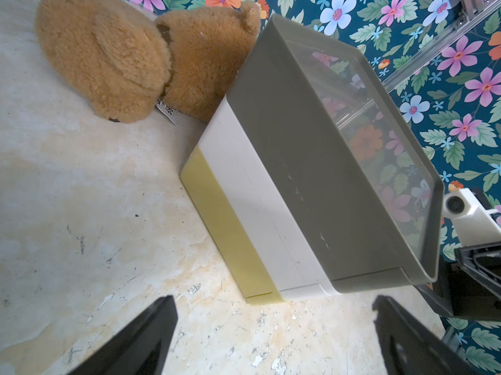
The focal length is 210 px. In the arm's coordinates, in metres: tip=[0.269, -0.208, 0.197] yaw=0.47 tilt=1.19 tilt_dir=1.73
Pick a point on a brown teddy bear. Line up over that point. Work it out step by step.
Brown teddy bear: pixel (129, 60)
Where the gripper would land: (168, 329)
Error right in the image ≈ -0.117 m
Error up in the image ≈ 0.194 m
Image right, in the arm's axes = (cos(yaw), sin(yaw)) = (cos(0.47), sin(0.47)) = (0.892, 0.453)
Image up, in the arm's axes = (-sin(yaw), cos(yaw)) = (-0.453, 0.892)
Move = error right × image right + error up × image up = -0.117 × (0.892, 0.453) + 0.194 × (-0.453, 0.892) = (-0.192, 0.120) m
Goal = tip + move = (0.269, -0.208) + (-0.192, 0.120) = (0.077, -0.088) m
Length of the move = √((-0.192)² + 0.120²) = 0.226 m
Lined up to begin with (within 0.02 m)? 0.226 ≥ 0.02, so no
